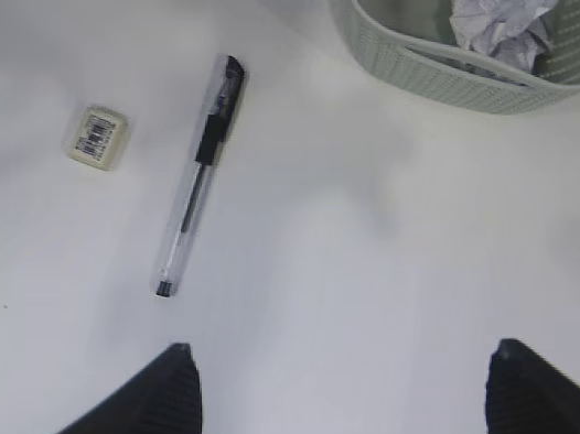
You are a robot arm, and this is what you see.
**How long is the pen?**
Probably 5.9 inches.

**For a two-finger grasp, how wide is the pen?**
Something like 0.7 inches.

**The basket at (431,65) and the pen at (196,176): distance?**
About 6.0 inches, straight-line.

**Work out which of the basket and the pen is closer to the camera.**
The basket is nearer the lens.

